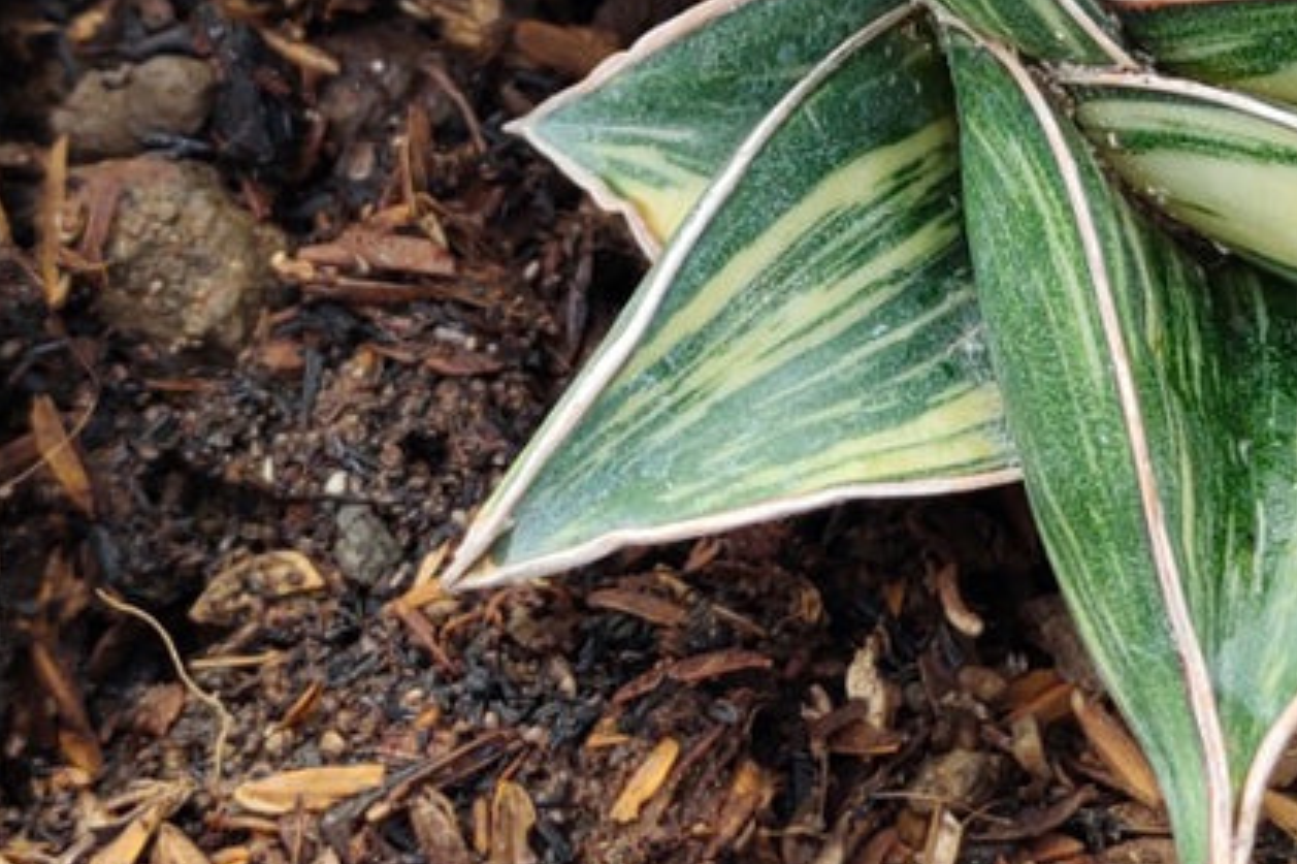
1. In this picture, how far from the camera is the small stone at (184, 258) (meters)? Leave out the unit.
0.213
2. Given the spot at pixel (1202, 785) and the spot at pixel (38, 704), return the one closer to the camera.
spot at pixel (1202, 785)
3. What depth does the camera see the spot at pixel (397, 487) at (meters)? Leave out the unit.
0.208
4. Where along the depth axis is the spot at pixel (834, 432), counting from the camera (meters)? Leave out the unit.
0.184
